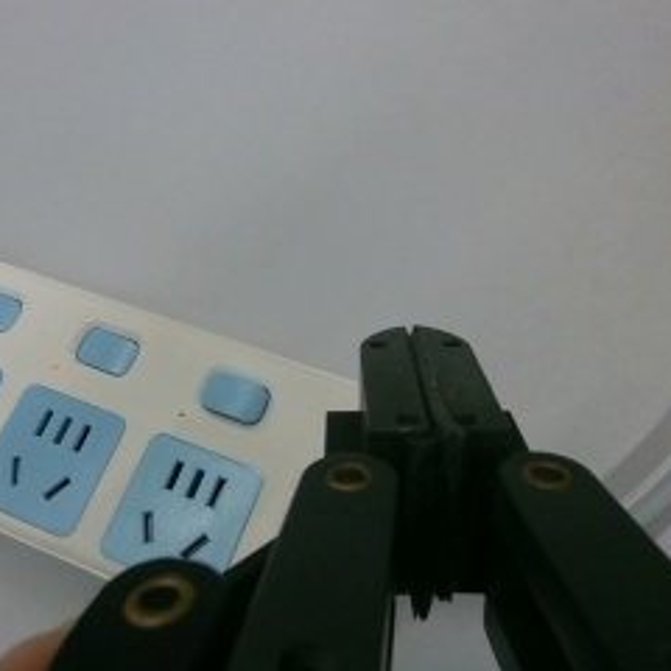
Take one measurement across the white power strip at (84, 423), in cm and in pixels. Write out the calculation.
Physical span ≈ 7.1 cm
Edge pixels: (42, 549), (125, 305)
Apparent span = √((125 − 42)² + (549 − 305)²) = 258 px
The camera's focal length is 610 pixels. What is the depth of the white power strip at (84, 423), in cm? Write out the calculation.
Depth = focal length × physical span ÷ apparent span = 610 × 7.1 ÷ 258 = 16.8 cm
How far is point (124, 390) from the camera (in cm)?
17.4
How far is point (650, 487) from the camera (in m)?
0.180
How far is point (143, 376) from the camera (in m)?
0.175
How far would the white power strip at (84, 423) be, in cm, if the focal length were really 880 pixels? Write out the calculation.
Depth = focal length × physical span ÷ apparent span = 880 × 7.1 ÷ 258 = 24.2 cm
